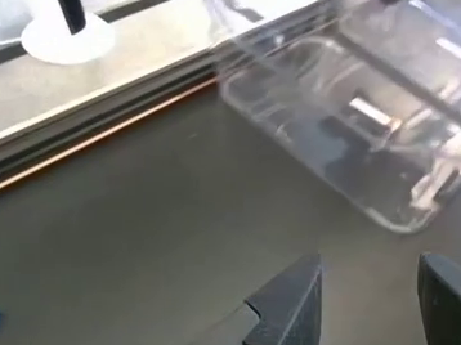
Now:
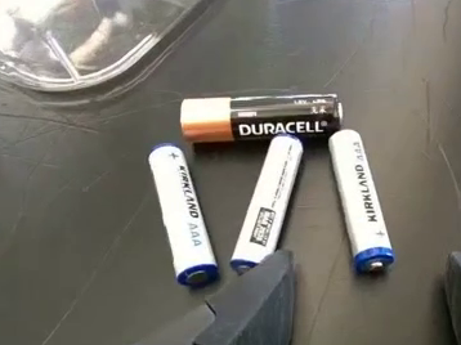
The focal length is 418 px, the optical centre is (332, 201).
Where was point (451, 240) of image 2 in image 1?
out of view
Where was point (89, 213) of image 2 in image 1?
out of view
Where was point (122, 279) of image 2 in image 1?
out of view
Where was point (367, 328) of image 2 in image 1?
out of view
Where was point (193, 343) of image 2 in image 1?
on the gripper
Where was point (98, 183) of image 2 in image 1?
out of view
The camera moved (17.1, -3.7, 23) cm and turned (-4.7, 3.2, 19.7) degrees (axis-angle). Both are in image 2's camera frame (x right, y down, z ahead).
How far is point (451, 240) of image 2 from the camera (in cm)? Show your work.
Match in image 1: out of view, so can't triangulate
Depth by eye ~ 11.6 cm
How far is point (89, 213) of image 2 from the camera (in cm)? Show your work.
Match in image 1: out of view, so can't triangulate
Depth by eye ~ 11.8 cm
